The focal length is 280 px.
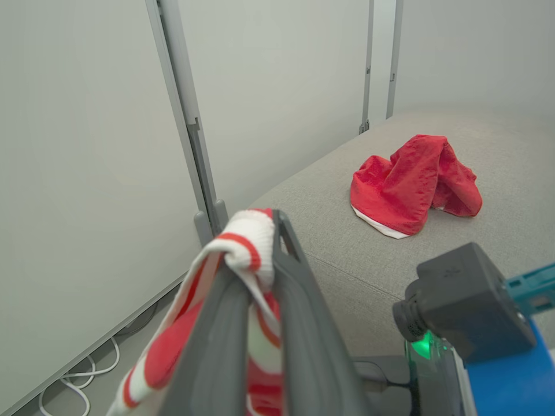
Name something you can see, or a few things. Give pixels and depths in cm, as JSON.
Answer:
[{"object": "light grey seat", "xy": [514, 190], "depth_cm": 54.0}]

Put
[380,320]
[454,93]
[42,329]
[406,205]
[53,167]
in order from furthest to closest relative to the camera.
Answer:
[454,93] → [42,329] → [53,167] → [406,205] → [380,320]

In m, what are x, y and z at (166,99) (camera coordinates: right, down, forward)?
(-0.263, -0.261, 0.656)

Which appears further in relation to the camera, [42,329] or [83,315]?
[83,315]

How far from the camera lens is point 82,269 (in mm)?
606

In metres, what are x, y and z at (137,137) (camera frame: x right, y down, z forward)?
(-0.319, -0.161, 0.627)

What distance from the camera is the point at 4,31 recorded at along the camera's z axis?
40.4 centimetres

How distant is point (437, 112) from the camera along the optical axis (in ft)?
3.392

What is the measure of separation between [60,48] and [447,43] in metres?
1.358

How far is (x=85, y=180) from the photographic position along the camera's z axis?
0.565 m

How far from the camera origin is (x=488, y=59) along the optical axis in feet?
3.534

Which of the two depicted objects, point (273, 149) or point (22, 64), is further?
point (273, 149)

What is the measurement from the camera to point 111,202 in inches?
24.39

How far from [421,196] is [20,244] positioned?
2.327ft

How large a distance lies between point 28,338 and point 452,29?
1678 mm

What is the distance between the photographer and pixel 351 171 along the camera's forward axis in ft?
2.170

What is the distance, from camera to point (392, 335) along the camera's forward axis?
391 mm

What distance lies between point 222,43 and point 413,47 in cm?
98.3
